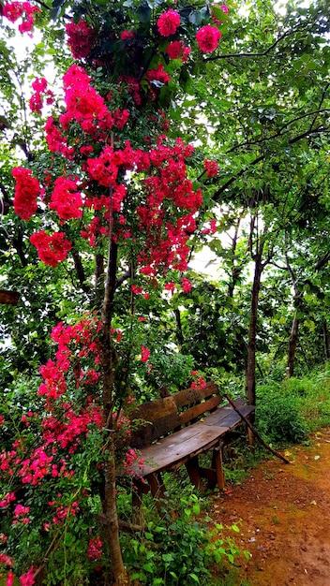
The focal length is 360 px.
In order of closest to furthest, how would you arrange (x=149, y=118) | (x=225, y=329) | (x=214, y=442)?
(x=149, y=118) → (x=214, y=442) → (x=225, y=329)

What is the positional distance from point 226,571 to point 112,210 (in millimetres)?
2621

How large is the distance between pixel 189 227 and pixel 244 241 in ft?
15.8

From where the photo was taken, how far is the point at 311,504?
353 centimetres

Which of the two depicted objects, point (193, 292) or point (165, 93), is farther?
point (193, 292)

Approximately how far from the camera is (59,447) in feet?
7.21

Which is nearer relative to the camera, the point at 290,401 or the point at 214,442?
the point at 214,442

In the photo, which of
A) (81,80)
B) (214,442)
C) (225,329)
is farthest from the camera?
(225,329)

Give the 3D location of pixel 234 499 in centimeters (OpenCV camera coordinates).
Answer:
(71, 211, 367)

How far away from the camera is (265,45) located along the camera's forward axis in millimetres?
3557

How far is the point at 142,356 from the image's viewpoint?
237 cm

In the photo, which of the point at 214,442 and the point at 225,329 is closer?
the point at 214,442

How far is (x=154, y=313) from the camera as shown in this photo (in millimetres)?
4551

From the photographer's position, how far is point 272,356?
1044cm

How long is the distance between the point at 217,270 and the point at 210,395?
199 centimetres

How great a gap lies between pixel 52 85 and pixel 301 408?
592 cm

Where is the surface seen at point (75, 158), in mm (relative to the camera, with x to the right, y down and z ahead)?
(-456, -686, 1831)

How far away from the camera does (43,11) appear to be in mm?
2482

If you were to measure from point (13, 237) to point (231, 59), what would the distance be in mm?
2742

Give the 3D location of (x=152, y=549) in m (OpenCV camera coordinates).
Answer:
(-0.08, 1.66, 2.32)

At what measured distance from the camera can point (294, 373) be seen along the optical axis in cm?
936

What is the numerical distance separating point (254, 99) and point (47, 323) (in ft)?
10.6

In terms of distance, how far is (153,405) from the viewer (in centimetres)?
367
